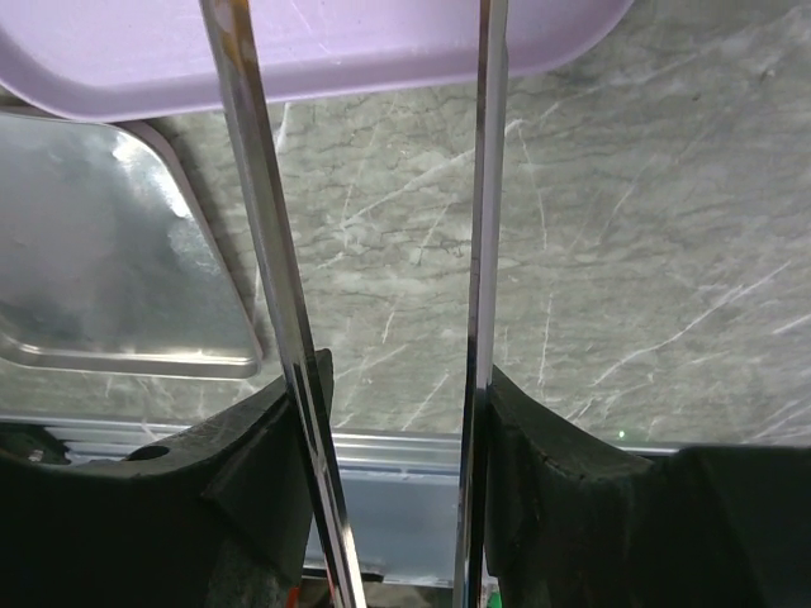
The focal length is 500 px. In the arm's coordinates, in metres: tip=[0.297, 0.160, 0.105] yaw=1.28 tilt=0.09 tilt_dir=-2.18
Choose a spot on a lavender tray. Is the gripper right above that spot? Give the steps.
Lavender tray: at (91, 60)
Going straight down, the gripper lands at: (422, 179)
Offset right in the picture ≈ -0.119 m
Offset up in the picture ≈ 0.050 m
Picture right, in the arm's axes = (cos(yaw), sin(yaw)) = (cos(1.28), sin(1.28)) = (0.287, 0.958)
Picture up, in the arm's axes = (-sin(yaw), cos(yaw)) = (-0.958, 0.287)
Move = offset right × picture right + offset up × picture up = -0.119 × (0.287, 0.958) + 0.050 × (-0.958, 0.287) = (-0.082, -0.100) m
Goal = tip + move = (0.297, 0.160) + (-0.082, -0.100) = (0.215, 0.060) m
Distance to move = √((-0.082)² + (-0.100)²) = 0.129 m
Lined up (within 0.02 m)? 0.129 ≥ 0.02, so no
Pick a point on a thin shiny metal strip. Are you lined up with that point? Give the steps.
Thin shiny metal strip: at (226, 18)
Going straight down, the gripper lands at: (422, 179)
Offset right in the picture ≈ -0.024 m
Offset up in the picture ≈ 0.095 m
Picture right, in the arm's axes = (cos(yaw), sin(yaw)) = (cos(1.28), sin(1.28)) = (0.287, 0.958)
Picture up, in the arm's axes = (-sin(yaw), cos(yaw)) = (-0.958, 0.287)
Move = offset right × picture right + offset up × picture up = -0.024 × (0.287, 0.958) + 0.095 × (-0.958, 0.287) = (-0.098, 0.004) m
Goal = tip + move = (0.297, 0.160) + (-0.098, 0.004) = (0.199, 0.164) m
Distance to move = √((-0.098)² + 0.004²) = 0.098 m
Lined up (within 0.02 m)? 0.098 ≥ 0.02, so no
